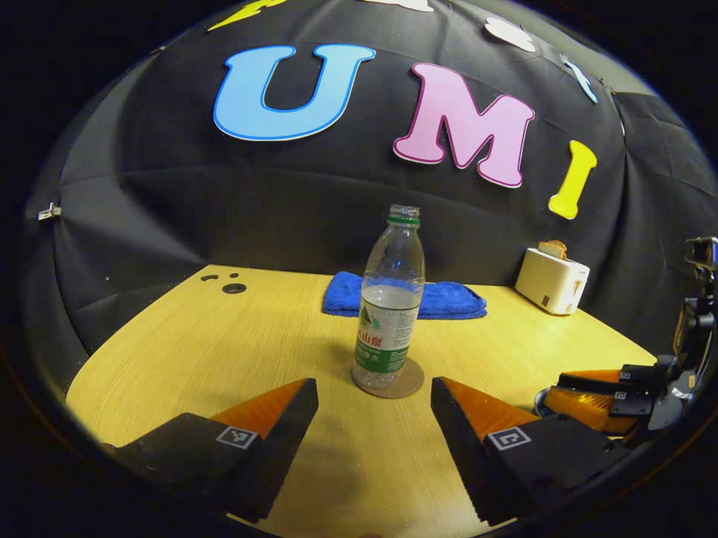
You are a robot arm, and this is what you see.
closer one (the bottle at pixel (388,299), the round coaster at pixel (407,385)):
the bottle
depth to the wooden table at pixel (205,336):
29.3 centimeters
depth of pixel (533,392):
22.7 centimeters
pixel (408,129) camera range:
39.5 centimeters
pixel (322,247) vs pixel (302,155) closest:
pixel (302,155)
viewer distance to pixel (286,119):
35.4 centimeters
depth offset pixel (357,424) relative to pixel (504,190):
-27.9 centimeters
